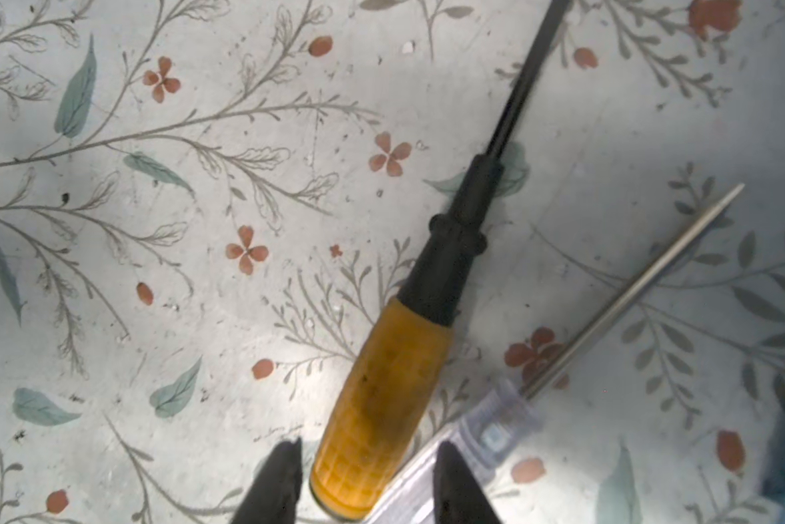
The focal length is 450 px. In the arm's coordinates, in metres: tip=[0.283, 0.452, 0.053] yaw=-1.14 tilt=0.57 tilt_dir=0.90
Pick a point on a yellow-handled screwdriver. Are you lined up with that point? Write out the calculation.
Yellow-handled screwdriver: at (386, 389)
Spot straight below the gripper: (382, 429)
Error right in the picture ~ 0.001 m
Error up in the picture ~ 0.009 m
Picture right, in the arm's axes = (cos(yaw), sin(yaw)) = (cos(-1.14), sin(-1.14)) = (0.418, -0.909)
Picture up, in the arm's axes = (-sin(yaw), cos(yaw)) = (0.909, 0.418)
Move = error right * picture right + error up * picture up = 0.001 * (0.418, -0.909) + 0.009 * (0.909, 0.418) = (0.009, 0.003) m
Target = tip + move = (0.283, 0.452) + (0.009, 0.003) = (0.292, 0.455) m
Length of the move = sqrt(0.009**2 + 0.003**2) = 0.009 m
Lined up (within 0.02 m)? 0.009 < 0.02, so yes
